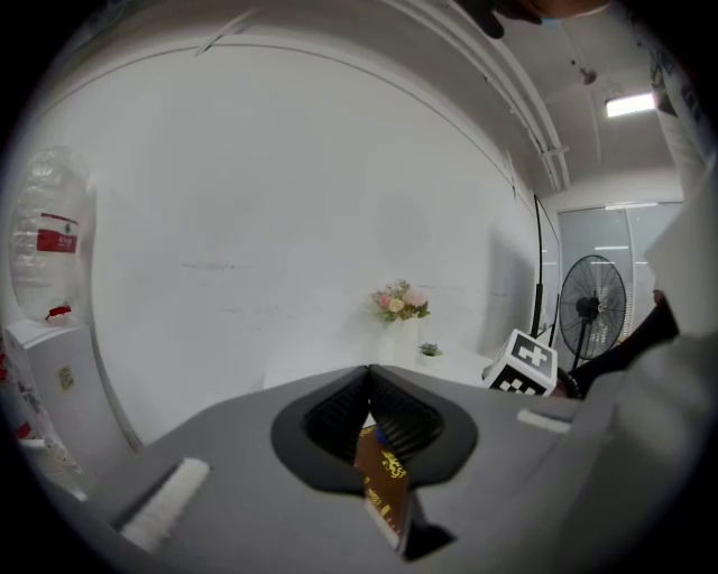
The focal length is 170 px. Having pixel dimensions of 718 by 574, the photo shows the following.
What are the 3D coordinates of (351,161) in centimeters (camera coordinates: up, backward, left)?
(44.5, -52.8, 3.3)

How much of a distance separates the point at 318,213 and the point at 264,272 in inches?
9.46

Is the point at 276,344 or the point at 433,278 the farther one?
the point at 433,278

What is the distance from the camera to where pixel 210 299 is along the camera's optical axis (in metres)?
0.372

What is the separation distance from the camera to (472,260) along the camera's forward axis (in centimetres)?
84.5

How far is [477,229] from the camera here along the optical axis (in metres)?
0.868

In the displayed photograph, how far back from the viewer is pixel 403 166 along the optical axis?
62.3 centimetres

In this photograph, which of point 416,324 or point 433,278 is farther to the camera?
point 433,278

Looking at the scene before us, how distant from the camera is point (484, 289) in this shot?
917 mm

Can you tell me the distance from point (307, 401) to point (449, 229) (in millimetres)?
884

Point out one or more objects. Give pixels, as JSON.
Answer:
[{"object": "book", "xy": [383, 477]}]

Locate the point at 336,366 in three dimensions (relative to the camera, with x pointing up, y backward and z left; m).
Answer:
(-0.272, -0.532, 0.084)

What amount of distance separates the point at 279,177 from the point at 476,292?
1081 millimetres

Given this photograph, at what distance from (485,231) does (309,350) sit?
1179 millimetres

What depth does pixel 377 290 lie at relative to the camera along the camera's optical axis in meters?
0.589

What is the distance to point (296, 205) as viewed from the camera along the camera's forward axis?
1.519ft

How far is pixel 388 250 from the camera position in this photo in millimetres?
602

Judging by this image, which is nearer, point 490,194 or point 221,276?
point 221,276
